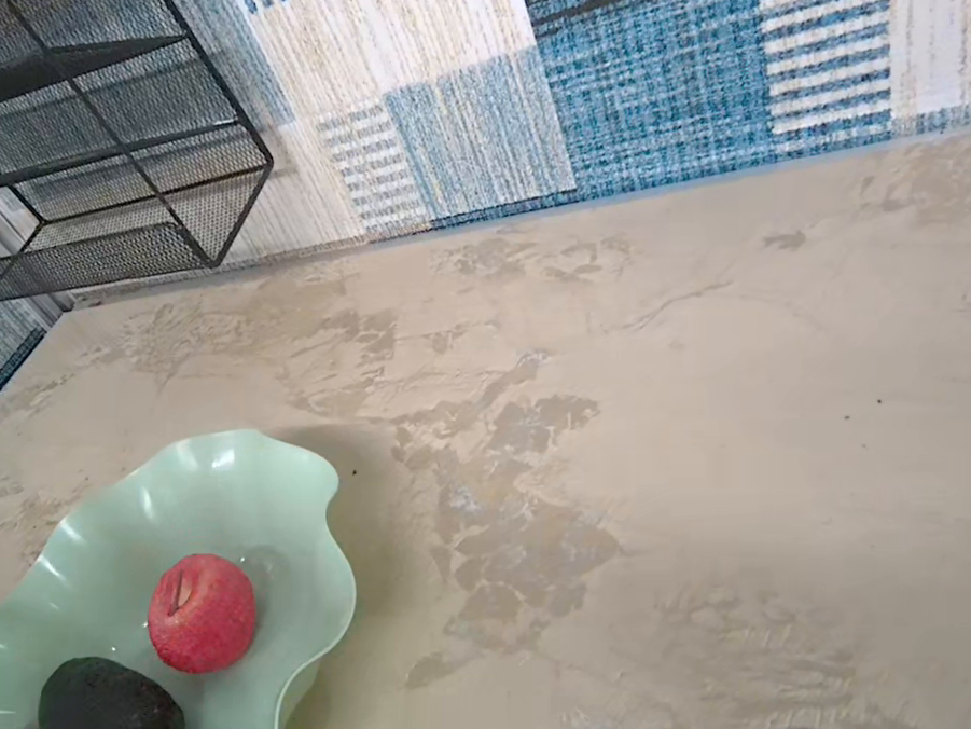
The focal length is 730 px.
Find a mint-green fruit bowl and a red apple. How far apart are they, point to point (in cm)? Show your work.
Mint-green fruit bowl: pixel (231, 495), depth ≈ 42.6 cm
Red apple: pixel (203, 607), depth ≈ 36.1 cm
Offset in the image plane ≈ 4.1 cm
Depth offset = 42.6 − 36.1 = 6.5 cm
Distance = √(offset in the image plane² + depth offset²) = √(4.1² + 6.5²) = 7.7 cm
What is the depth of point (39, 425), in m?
0.673
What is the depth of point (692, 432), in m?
0.372
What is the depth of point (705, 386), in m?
0.388
